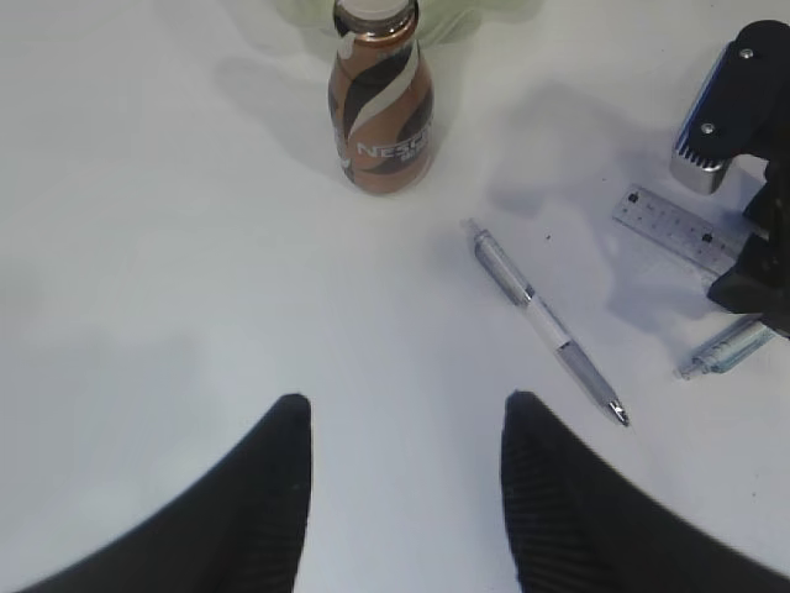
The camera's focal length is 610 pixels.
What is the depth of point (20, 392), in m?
0.354
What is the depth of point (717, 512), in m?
0.331
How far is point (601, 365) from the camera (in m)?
0.355
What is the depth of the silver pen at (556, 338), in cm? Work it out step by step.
True size ≈ 15.1 cm
Endpoints: (464, 222), (626, 425)
Size in pixels = √((626 - 464)² + (425 - 222)²) = 260 px
Distance = focal length · true size / size in pixels = 610 · 15.1 / 260 = 35.4 cm
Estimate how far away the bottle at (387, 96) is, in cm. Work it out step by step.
True size ≈ 5.3 cm
Endpoints: (328, 96), (432, 96)
Size in pixels = 432 - 328 = 104 px
Distance = focal length · true size / size in pixels = 610 · 5.3 / 104 = 31.1 cm
